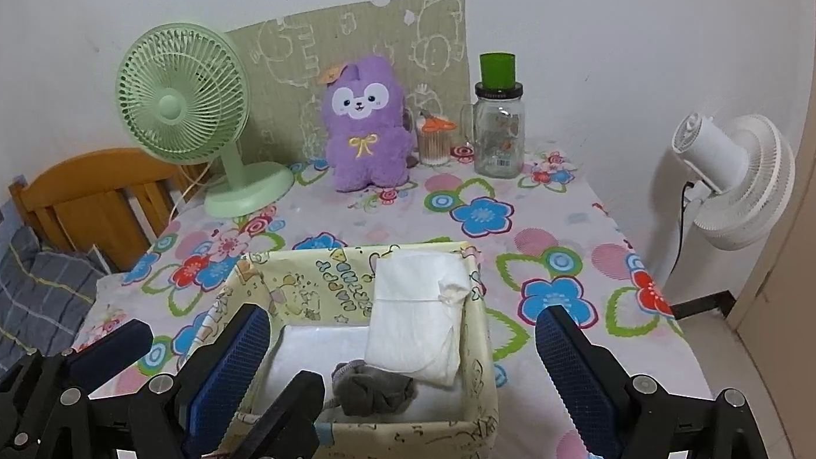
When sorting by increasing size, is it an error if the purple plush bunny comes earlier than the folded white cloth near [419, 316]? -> Yes.
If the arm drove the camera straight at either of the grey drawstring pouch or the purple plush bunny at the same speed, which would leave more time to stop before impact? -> The purple plush bunny.
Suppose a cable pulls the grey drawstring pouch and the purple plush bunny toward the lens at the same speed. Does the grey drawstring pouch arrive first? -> Yes.
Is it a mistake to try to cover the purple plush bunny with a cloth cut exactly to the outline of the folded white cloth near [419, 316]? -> Yes.
